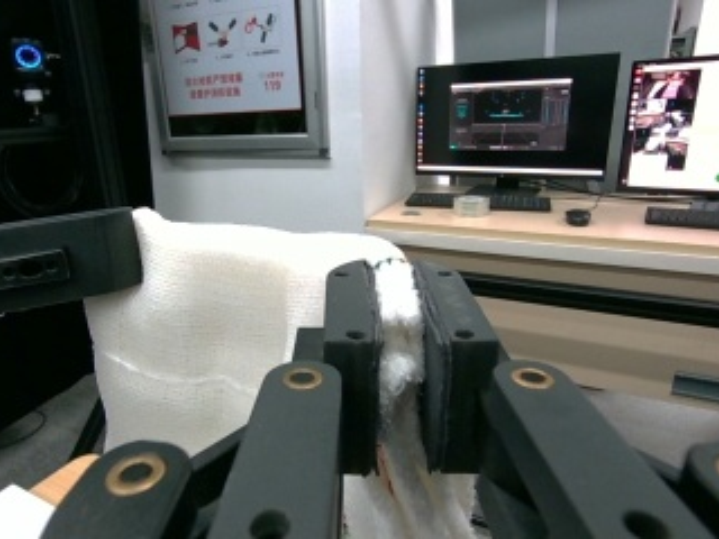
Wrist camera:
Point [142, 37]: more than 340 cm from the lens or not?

no

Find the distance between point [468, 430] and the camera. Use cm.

8 cm

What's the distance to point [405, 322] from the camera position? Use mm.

91 mm

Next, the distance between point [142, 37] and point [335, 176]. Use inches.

30 in

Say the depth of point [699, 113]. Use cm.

129 cm

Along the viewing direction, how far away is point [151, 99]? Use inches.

61 in

